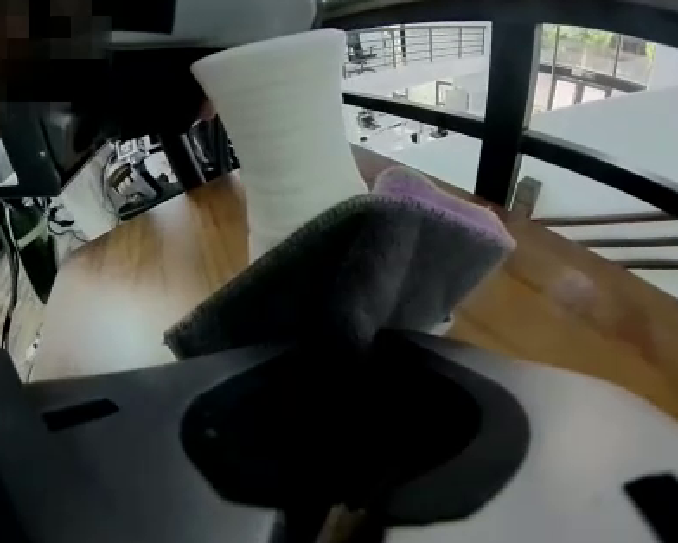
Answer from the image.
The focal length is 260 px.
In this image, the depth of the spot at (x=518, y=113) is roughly 10 inches.
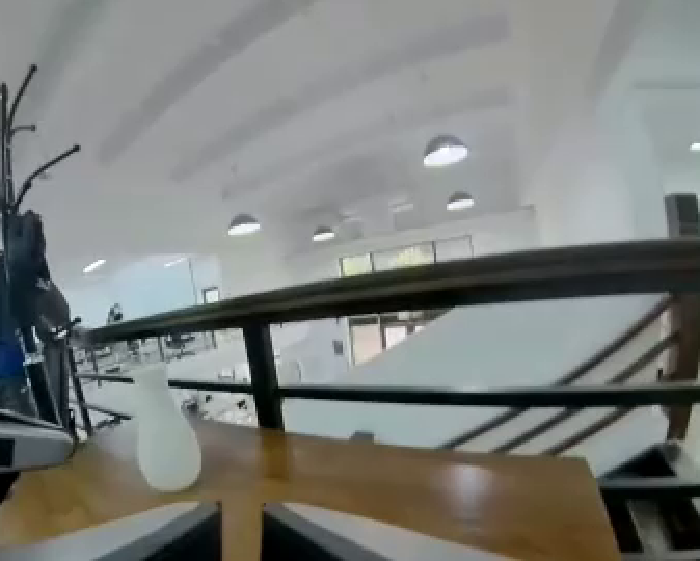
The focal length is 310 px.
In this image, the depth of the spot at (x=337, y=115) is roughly 188 inches.
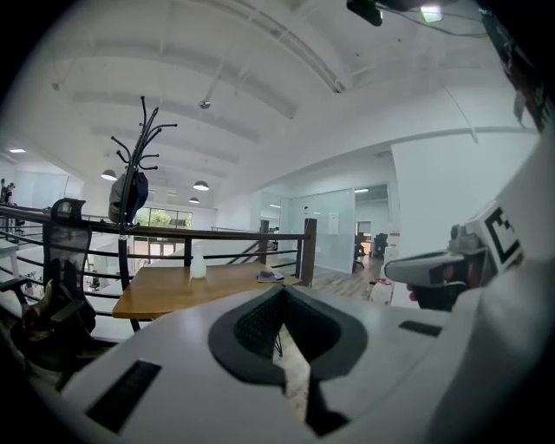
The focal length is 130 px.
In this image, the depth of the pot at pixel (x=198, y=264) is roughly 29 inches.
